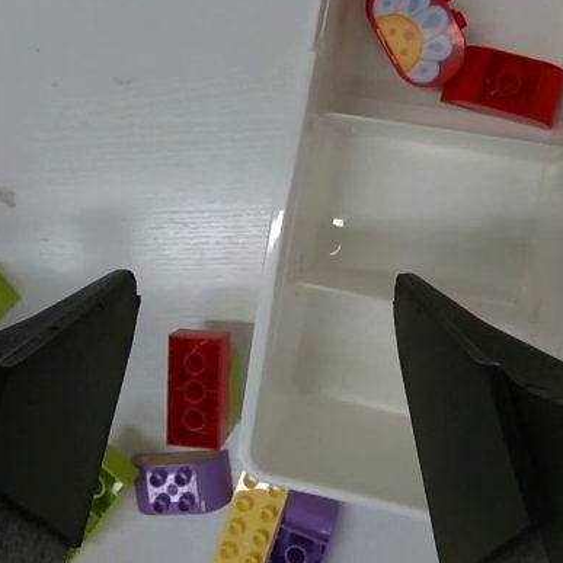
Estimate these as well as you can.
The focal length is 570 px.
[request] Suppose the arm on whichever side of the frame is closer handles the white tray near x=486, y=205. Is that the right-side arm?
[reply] yes
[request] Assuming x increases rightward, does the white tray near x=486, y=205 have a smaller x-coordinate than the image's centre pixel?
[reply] no
